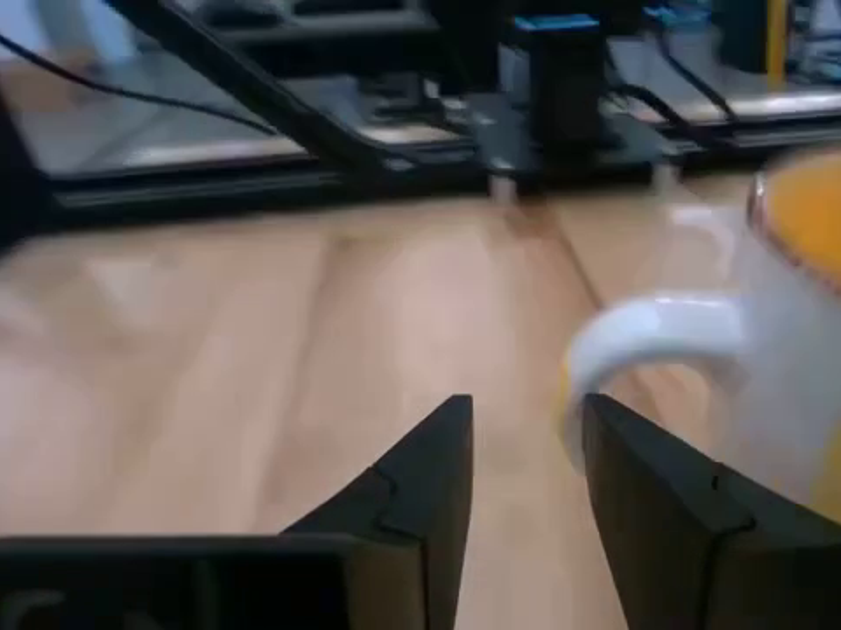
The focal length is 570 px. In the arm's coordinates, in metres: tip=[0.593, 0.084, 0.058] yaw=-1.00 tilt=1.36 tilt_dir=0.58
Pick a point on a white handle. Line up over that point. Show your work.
White handle: pixel (645, 350)
Spot straight below the gripper: (537, 612)
Gap right in the picture ≈ 0.021 m
Gap up in the picture ≈ 0.005 m
Picture right, in the arm's axes = (cos(yaw), sin(yaw)) = (cos(-1.00), sin(-1.00)) = (0.540, -0.841)
Picture up, in the arm's axes = (-sin(yaw), cos(yaw)) = (0.841, 0.540)
Move = gap right · picture right + gap up · picture up = 0.021 · (0.540, -0.841) + 0.005 · (0.841, 0.540) = (0.016, -0.015) m
Target = tip + move = (0.593, 0.084) + (0.016, -0.015) = (0.609, 0.069) m
Distance to move = √(0.016² + (-0.015)²) = 0.022 m
Already lined up (within 0.02 m)? 0.022 ≥ 0.02, so no
